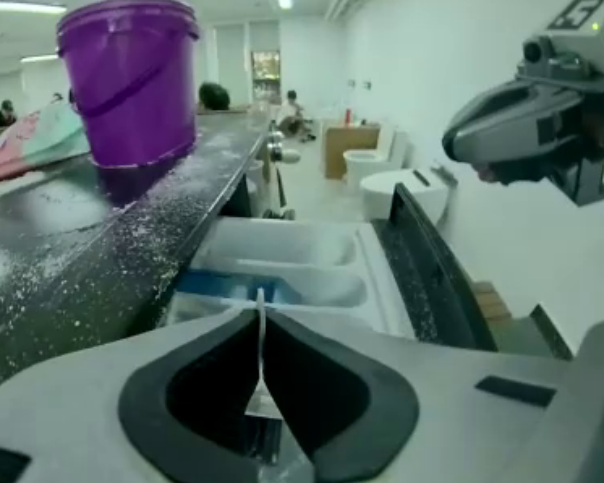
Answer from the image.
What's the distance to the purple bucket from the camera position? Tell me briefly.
It's 0.15m away.

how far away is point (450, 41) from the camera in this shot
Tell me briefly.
Roughly 1.42m.

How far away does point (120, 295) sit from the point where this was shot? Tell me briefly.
0.09m, roughly.

